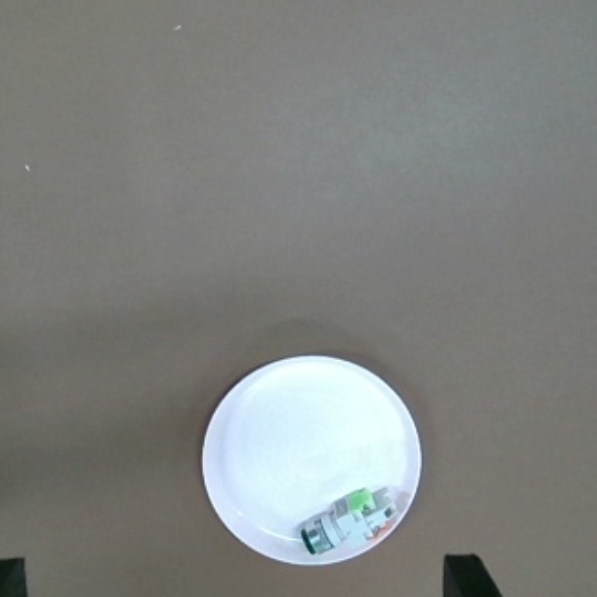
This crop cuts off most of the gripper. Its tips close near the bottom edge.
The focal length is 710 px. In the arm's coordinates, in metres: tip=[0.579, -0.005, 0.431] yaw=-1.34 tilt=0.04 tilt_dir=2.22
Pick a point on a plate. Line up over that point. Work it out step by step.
Plate: at (311, 429)
Going straight down, the gripper lands at: (281, 316)
Error right in the picture ≈ 0.025 m
Error up in the picture ≈ -0.097 m
Picture right, in the arm's axes = (cos(yaw), sin(yaw)) = (cos(-1.34), sin(-1.34)) = (0.229, -0.973)
Picture up, in the arm's axes = (-sin(yaw), cos(yaw)) = (0.973, 0.229)
Move = error right · picture right + error up · picture up = 0.025 · (0.229, -0.973) + (-0.097) · (0.973, 0.229) = (-0.089, -0.047) m
Target = tip + move = (0.579, -0.005) + (-0.089, -0.047) = (0.490, -0.052) m
Distance to move = √((-0.089)² + (-0.047)²) = 0.101 m
Lined up to begin with (within 0.02 m)? 0.101 ≥ 0.02, so no
